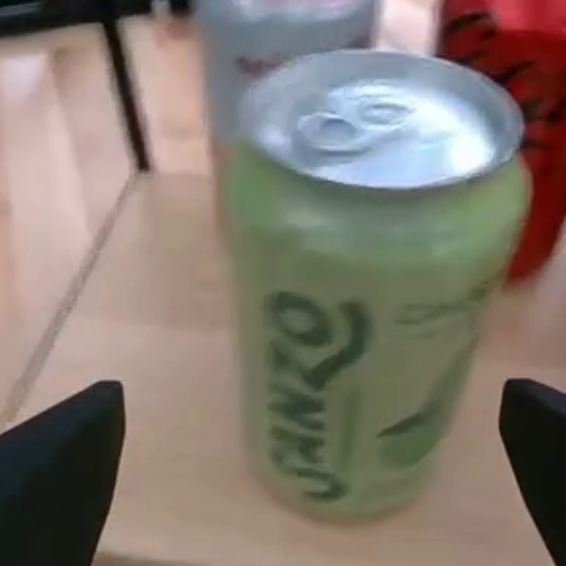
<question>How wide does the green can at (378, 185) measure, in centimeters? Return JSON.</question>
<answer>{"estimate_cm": 5.7}</answer>
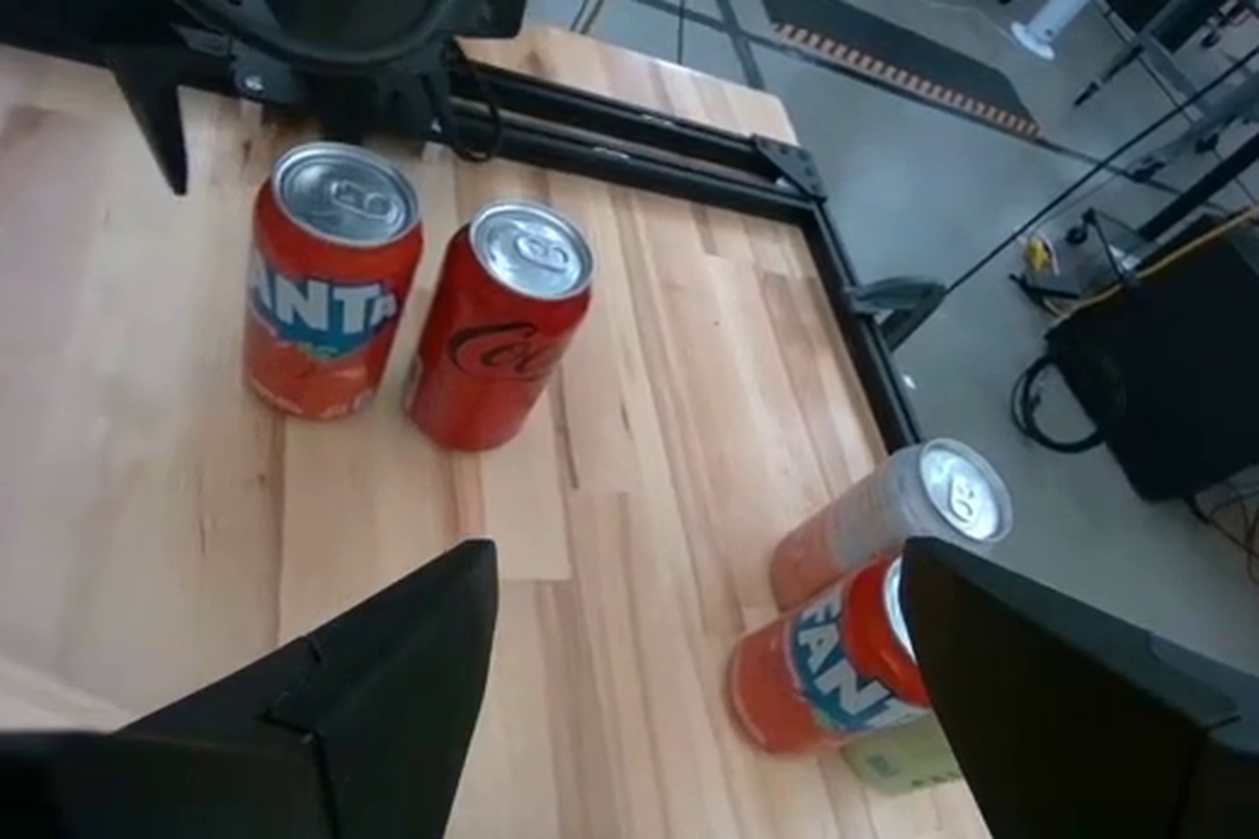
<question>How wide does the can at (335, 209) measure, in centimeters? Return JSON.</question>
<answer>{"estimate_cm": 6.2}</answer>
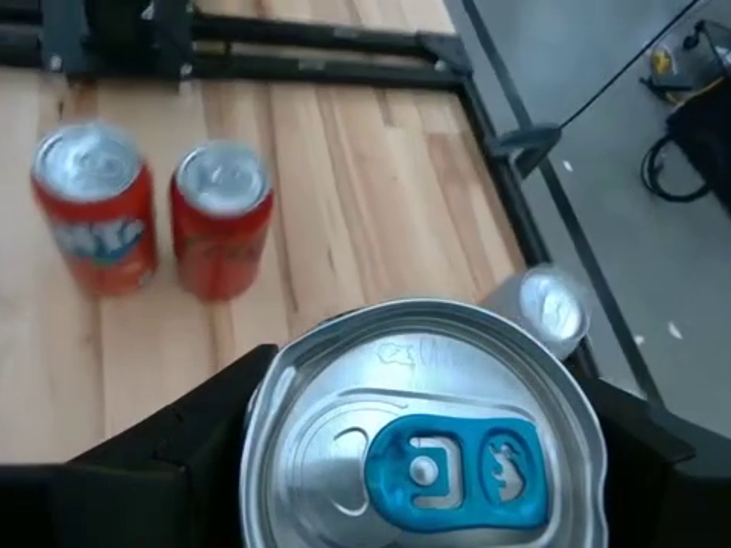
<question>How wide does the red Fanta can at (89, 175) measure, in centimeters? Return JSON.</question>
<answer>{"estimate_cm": 6.2}</answer>
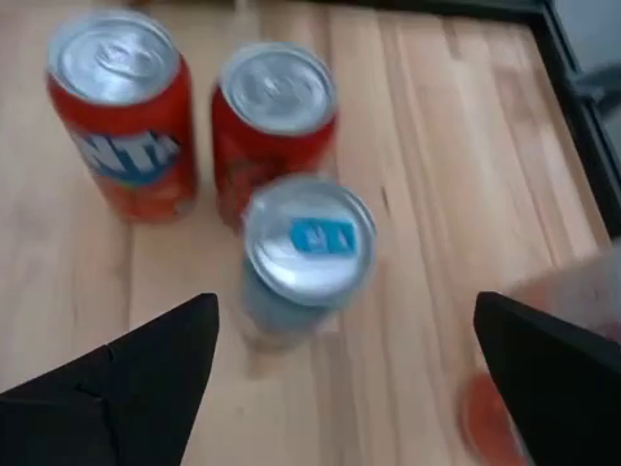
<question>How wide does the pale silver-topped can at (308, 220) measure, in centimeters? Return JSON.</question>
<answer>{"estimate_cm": 4.9}</answer>
